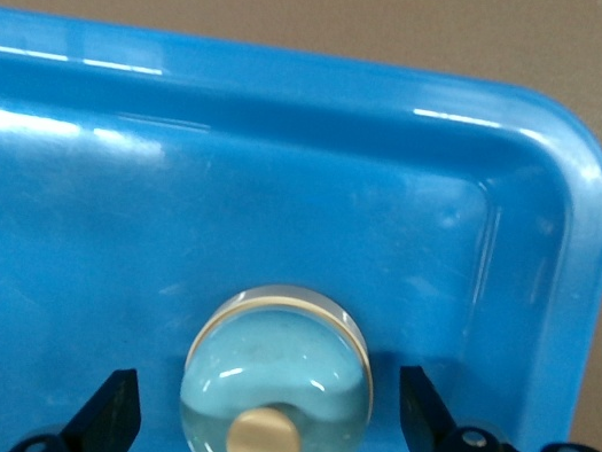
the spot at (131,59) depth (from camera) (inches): 4.7
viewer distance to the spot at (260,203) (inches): 6.1
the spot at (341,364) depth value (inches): 5.1
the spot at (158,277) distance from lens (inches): 6.3
